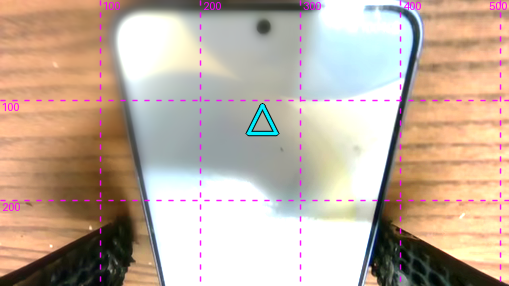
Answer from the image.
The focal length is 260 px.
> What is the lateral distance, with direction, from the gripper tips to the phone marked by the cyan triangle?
0.3 cm right
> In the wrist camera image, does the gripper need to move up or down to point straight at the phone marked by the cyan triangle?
up
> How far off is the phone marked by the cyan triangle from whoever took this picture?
7.6 cm
